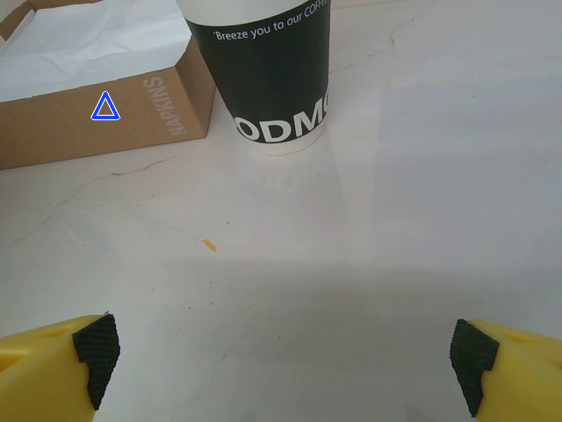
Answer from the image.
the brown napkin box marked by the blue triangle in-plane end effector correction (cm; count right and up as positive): (-12, +3)
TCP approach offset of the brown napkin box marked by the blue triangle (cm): 17
